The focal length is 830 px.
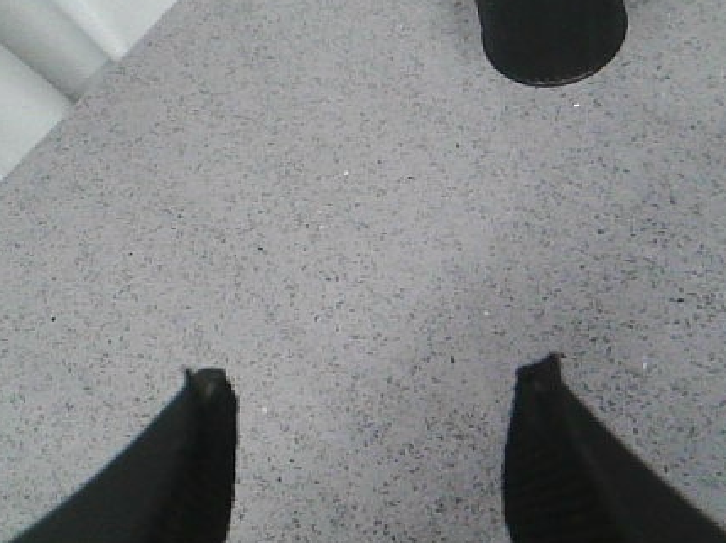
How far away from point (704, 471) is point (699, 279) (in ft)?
0.288

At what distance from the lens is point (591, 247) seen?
0.417 m

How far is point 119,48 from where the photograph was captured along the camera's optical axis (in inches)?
21.63

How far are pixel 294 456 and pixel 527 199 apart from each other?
176mm

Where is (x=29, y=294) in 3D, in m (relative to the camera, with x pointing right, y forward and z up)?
(-0.196, 0.498, -0.013)

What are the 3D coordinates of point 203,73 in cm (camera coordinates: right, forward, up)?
(-10.3, 53.0, 12.8)

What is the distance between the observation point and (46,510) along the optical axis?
0.443 metres

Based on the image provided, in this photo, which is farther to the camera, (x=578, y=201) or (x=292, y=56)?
(x=292, y=56)

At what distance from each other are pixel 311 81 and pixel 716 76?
0.757ft

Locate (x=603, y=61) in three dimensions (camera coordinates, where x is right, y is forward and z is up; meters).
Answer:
(0.133, 0.449, 0.116)

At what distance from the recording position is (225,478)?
0.355ft

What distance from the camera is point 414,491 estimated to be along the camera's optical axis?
0.397 m

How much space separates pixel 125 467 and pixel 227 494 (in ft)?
0.087

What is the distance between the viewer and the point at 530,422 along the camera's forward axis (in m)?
0.104

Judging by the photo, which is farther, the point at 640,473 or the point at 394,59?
the point at 394,59

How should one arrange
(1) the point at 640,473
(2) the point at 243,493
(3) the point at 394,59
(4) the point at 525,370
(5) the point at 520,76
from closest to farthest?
(1) the point at 640,473, (4) the point at 525,370, (2) the point at 243,493, (5) the point at 520,76, (3) the point at 394,59

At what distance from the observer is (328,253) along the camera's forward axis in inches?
17.95

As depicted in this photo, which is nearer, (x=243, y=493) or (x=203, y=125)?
(x=243, y=493)

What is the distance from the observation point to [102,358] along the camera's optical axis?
468 millimetres

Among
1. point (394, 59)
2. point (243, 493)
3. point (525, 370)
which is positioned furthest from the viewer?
point (394, 59)

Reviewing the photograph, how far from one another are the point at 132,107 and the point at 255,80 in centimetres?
8.5

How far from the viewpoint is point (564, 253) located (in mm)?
419

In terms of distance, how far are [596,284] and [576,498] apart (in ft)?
1.099
